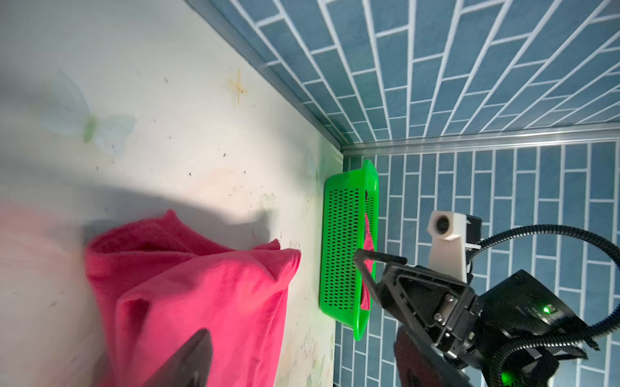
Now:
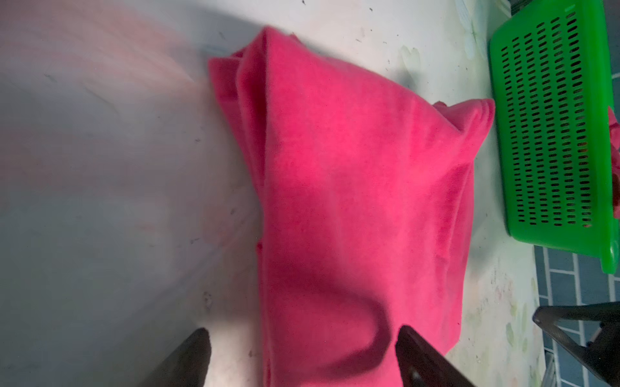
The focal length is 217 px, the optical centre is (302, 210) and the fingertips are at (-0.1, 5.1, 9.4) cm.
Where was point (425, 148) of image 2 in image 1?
[251, 294]
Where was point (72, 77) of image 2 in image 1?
out of view
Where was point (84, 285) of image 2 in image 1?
out of view
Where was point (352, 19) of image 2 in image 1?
[228, 181]
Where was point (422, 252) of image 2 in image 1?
[240, 362]
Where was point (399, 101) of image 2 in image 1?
[236, 271]
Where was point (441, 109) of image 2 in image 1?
[270, 258]
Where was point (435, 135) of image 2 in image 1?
[258, 286]
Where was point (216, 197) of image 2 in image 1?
[59, 351]
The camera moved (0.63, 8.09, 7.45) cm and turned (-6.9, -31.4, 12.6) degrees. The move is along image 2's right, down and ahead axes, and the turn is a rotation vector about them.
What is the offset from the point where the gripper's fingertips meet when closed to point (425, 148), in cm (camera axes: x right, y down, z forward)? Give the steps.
In image 1: (251, 294)
Lens distortion: small, but non-square pixels can throw off triangulation
Depth by eye ≈ 13.4 cm
Right of the camera ≈ 7.7 cm
Down from the camera ≈ -3.6 cm
From the fingertips = (right, down, depth) − fingertips = (7.7, -3.6, 13.4) − (-0.1, 5.1, 9.4) = (7.8, -8.7, 4.0) cm
If I closed now, would that point be between the fingertips? no
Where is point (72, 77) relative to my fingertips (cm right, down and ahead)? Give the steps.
In image 1: out of view, so can't triangulate
Depth by eye ≈ 8.0 cm
Right of the camera ≈ -8.5 cm
Down from the camera ≈ -4.6 cm
From the fingertips = (right, down, depth) − fingertips = (-8.5, -4.6, 8.0) − (-0.1, 5.1, 9.4) = (-8.4, -9.7, -1.4) cm
If I closed now, would that point be between the fingertips? no
